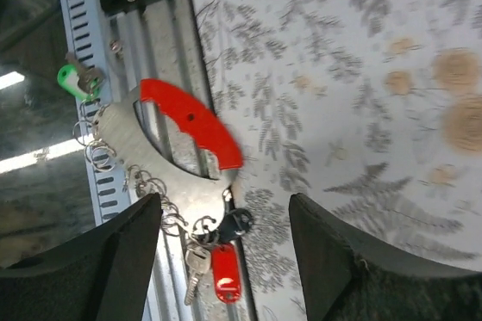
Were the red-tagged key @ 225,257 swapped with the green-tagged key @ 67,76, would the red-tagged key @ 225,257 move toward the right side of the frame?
no
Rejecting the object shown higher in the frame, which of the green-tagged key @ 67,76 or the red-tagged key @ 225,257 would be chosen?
the red-tagged key
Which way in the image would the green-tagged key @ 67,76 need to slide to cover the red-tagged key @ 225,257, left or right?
right
